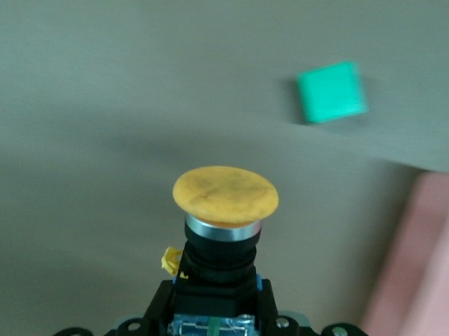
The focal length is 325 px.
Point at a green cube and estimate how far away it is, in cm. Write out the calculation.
Location: (331, 93)
Endpoints: (323, 67), (335, 120)
Apparent size = √((335 - 323)² + (120 - 67)²) = 54 px
Actual size ≈ 4.9 cm
Depth = focal length · actual size / apparent size = 325 · 4.9 / 54 = 29.5 cm
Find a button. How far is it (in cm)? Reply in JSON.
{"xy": [223, 234], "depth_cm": 12.0}
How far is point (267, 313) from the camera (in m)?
0.125
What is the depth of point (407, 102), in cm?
33.8
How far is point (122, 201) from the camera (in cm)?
38.7
